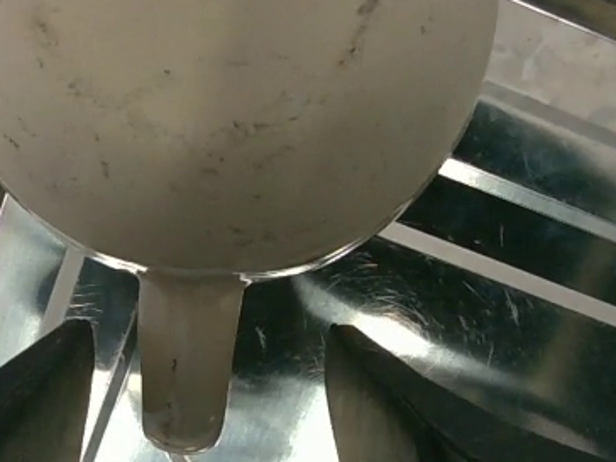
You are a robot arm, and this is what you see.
Depth order question: does the spot at pixel (126, 332) come after the spot at pixel (391, 9) going away from the camera?
Yes.
For this image, determine the depth of the spot at pixel (300, 317). Answer in cm.
The spot at pixel (300, 317) has a depth from the camera of 18.9cm.
Compute the depth of the spot at pixel (545, 337) in camera coordinates. Answer in cm.
The z-distance from the camera to the spot at pixel (545, 337) is 19.8cm.
